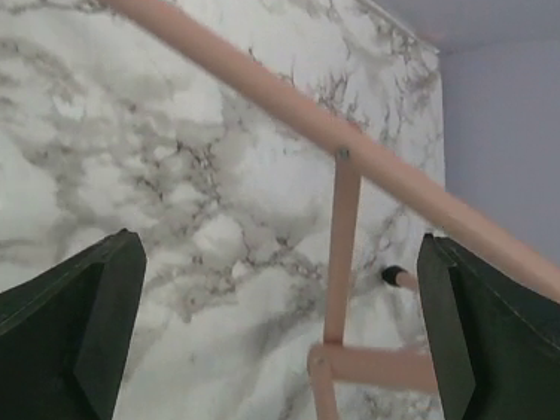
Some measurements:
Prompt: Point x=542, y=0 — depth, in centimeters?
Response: 56.1 cm.

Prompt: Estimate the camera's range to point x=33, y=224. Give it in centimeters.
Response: 22.5 cm.

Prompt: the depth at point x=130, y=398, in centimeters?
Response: 26.9 cm.

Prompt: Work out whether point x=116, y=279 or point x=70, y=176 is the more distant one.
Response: Point x=70, y=176.

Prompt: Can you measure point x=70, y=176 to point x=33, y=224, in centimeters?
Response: 2.5 cm.

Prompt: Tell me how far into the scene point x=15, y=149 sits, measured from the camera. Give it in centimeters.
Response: 21.8 cm.

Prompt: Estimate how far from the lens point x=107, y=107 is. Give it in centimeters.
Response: 25.7 cm.

